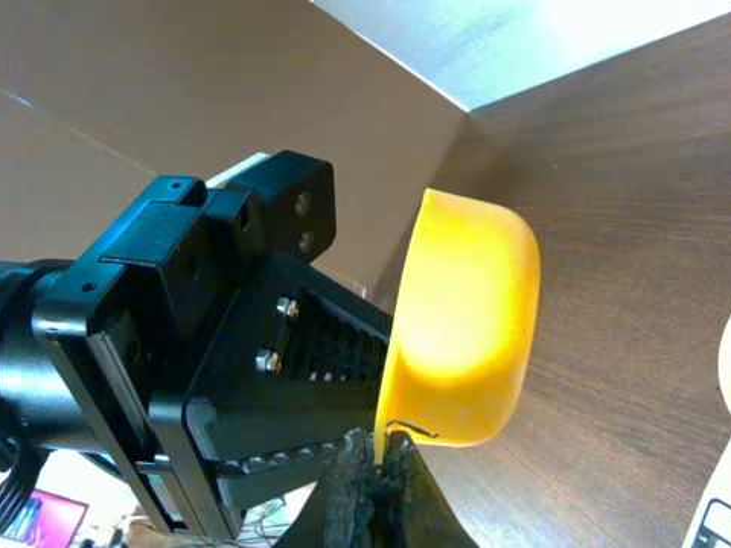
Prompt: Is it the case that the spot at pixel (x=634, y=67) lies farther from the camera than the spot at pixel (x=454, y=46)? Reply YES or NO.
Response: NO.

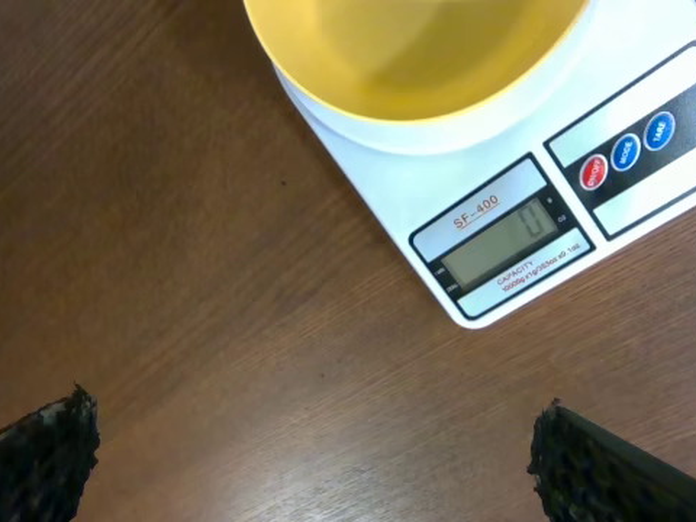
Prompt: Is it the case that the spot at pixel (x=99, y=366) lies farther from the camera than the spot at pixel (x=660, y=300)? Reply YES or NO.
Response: YES.

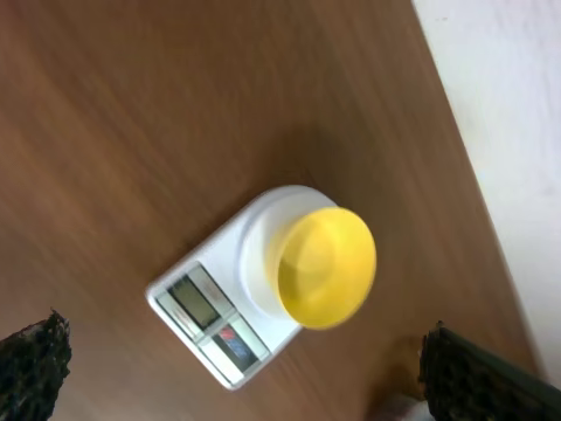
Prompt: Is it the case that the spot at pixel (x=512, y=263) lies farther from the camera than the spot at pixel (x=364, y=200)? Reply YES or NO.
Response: YES.

